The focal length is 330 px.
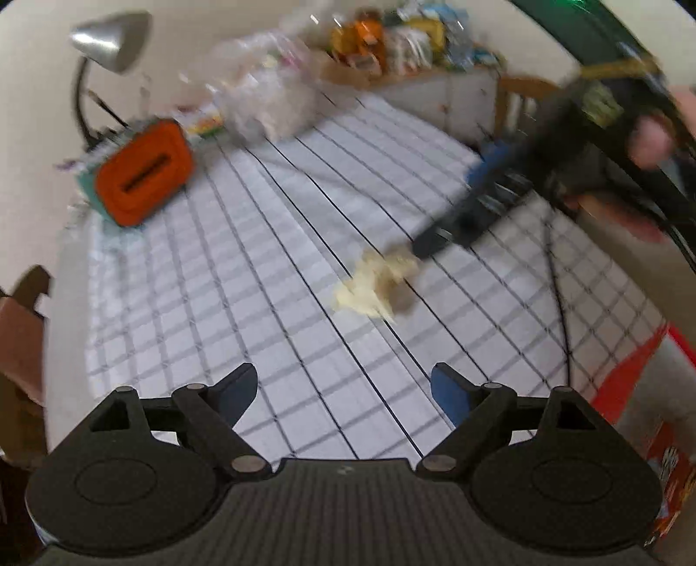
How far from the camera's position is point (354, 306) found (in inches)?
13.30

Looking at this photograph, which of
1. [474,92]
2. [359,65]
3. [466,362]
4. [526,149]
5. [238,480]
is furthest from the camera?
[474,92]

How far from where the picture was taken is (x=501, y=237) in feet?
1.28

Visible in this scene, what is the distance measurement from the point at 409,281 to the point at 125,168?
0.46 m

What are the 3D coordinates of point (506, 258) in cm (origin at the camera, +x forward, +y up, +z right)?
(36.6, 4.0, 19.7)

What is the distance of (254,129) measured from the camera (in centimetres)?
55.3

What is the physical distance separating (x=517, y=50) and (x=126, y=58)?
3.651 feet

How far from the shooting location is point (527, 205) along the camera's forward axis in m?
0.42

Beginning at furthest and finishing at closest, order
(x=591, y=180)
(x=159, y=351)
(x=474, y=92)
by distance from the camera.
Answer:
(x=474, y=92), (x=159, y=351), (x=591, y=180)

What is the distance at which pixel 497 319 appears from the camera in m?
0.32

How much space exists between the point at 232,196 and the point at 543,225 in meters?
0.48

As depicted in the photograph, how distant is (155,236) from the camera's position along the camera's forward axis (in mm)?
460

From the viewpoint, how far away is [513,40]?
734 millimetres

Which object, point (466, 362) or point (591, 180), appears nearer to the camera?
point (591, 180)

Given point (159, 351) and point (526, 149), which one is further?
point (159, 351)

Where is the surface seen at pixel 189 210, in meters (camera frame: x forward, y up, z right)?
(0.487, 0.134, -0.259)

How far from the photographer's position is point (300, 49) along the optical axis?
49.8 centimetres

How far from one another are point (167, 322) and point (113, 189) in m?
0.25

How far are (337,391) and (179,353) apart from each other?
0.612 feet

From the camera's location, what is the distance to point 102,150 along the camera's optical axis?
385 millimetres

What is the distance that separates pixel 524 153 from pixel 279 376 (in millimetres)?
279

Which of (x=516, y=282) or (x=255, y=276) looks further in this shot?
(x=255, y=276)

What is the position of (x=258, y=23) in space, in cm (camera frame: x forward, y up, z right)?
(66.1, 74.9, -24.3)
